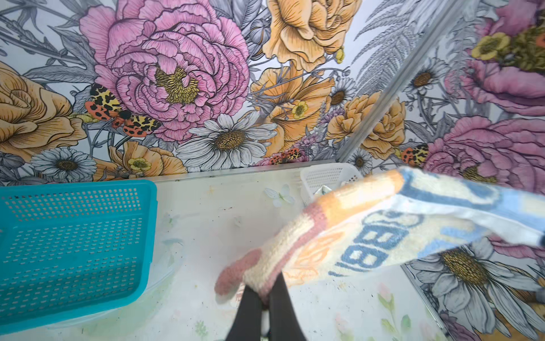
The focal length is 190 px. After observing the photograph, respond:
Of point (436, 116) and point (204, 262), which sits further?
point (436, 116)

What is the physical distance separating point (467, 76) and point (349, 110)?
31.6cm

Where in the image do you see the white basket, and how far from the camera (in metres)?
[327,177], 0.755 metres

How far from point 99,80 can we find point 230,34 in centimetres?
29.6

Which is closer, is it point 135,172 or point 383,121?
point 135,172

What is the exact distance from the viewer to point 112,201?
49.8 centimetres

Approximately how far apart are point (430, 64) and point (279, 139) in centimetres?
52.7

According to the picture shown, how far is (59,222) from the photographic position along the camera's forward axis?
479mm

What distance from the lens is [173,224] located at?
0.55 metres

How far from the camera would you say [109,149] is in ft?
1.74

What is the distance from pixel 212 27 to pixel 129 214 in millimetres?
497

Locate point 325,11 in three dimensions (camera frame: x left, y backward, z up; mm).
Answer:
(-144, -458, 341)

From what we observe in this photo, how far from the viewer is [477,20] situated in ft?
1.65

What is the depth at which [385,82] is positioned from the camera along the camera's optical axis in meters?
0.69

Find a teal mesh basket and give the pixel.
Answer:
(74,251)

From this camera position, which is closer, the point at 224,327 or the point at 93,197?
the point at 224,327

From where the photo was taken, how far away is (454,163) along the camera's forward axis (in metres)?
0.57

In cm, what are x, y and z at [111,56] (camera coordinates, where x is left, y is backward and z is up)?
(31.1, -38.6, 20.3)

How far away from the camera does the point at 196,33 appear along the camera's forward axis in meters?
0.40
